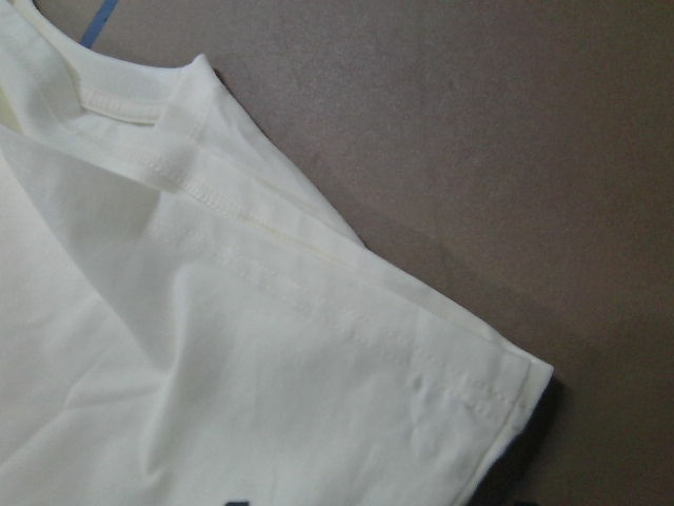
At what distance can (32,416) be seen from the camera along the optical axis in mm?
208

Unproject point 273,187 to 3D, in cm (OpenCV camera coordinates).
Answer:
(-2.6, -2.5, 19.2)

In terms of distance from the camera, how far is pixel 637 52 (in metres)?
0.16

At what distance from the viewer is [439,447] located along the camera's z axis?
155 millimetres

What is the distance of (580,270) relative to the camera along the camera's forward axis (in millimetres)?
151

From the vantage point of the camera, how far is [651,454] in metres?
0.14

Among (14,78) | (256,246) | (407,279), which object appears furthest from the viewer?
(14,78)

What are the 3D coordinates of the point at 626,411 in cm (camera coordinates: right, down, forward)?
(8.3, 4.6, 14.0)

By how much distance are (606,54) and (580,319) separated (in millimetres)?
88

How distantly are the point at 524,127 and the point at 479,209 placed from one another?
0.03 m

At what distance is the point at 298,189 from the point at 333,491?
108 mm

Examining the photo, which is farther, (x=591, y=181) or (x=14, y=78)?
(x=14, y=78)

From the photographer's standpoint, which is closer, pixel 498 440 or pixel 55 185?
pixel 498 440

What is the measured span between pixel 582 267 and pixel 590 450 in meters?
0.05

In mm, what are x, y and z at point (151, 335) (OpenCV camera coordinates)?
(-77, 35, 201)

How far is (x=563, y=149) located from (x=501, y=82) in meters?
0.03

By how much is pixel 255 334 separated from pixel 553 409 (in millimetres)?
104

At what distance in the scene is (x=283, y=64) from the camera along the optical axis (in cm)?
20.8

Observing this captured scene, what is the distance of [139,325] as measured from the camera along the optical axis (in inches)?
8.02

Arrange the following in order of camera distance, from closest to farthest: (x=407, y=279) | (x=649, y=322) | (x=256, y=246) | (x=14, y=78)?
(x=649, y=322), (x=407, y=279), (x=256, y=246), (x=14, y=78)

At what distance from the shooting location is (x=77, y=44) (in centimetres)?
25.6

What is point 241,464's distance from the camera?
0.18 m

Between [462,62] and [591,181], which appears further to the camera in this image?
[462,62]
